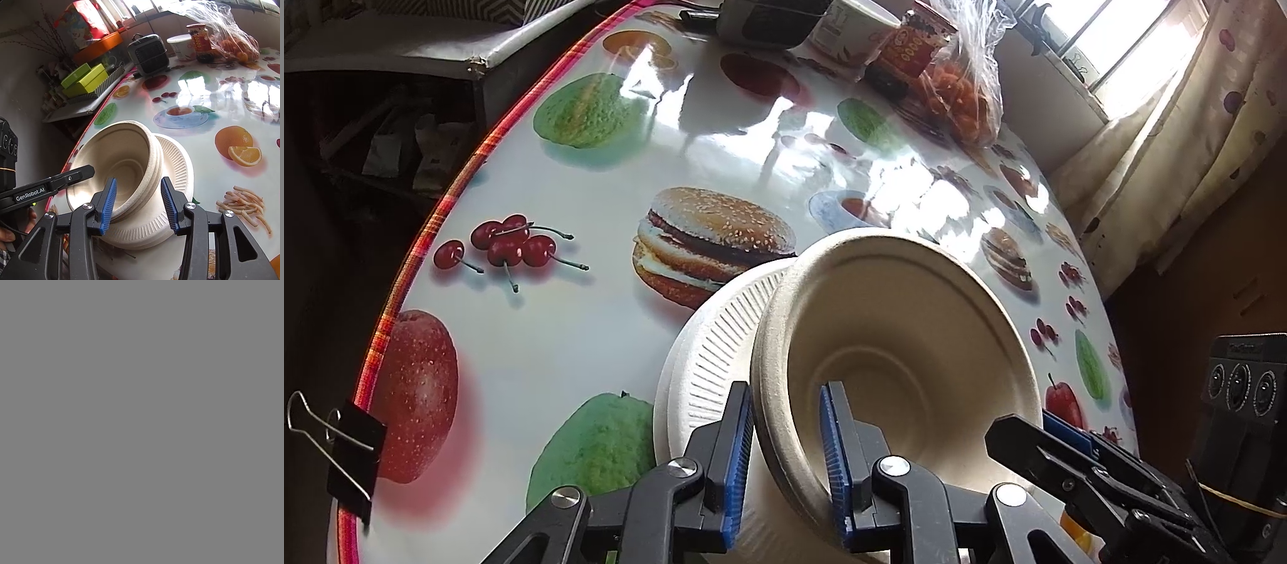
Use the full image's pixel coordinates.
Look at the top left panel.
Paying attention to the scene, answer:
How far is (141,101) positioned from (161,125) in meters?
0.116

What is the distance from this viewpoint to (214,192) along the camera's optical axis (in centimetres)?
13.9

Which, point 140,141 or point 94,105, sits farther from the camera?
point 94,105

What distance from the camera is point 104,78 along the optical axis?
56.9cm

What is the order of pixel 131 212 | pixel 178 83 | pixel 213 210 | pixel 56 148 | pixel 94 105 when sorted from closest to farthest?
pixel 131 212 < pixel 213 210 < pixel 178 83 < pixel 94 105 < pixel 56 148

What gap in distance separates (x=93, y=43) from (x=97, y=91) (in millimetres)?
295

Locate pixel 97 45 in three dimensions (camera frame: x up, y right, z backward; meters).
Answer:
(0.480, -0.208, -0.525)

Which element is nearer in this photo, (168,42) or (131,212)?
(131,212)

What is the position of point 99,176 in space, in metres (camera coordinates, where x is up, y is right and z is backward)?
(-0.054, -0.061, -0.188)

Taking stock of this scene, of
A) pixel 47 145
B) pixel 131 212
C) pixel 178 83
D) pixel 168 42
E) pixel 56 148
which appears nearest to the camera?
pixel 131 212

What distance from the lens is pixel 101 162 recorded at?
19.5 centimetres

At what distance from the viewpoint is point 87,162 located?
189 millimetres

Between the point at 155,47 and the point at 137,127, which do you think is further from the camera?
the point at 155,47

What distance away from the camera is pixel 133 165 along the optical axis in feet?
0.599

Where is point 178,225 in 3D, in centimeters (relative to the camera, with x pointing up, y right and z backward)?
(-4.9, 2.2, -6.2)

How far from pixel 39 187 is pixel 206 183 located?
0.192 metres

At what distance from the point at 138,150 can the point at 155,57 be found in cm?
34.4

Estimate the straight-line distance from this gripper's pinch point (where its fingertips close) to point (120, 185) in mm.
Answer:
56

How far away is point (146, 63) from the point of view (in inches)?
14.82

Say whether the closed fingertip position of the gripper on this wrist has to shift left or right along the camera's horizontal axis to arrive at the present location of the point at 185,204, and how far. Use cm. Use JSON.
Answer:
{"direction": "right", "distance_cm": 3.1}

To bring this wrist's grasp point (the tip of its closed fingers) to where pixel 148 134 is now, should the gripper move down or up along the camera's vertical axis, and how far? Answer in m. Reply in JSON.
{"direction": "up", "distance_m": 0.049}

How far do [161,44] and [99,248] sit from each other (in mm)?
530

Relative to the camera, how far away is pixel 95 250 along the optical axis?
0.484 ft

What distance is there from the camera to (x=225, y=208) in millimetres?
120

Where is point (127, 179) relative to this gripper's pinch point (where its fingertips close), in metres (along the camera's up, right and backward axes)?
(-0.011, -0.015, -0.048)

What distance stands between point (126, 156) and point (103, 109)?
0.874ft

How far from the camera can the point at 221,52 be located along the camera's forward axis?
30.3cm
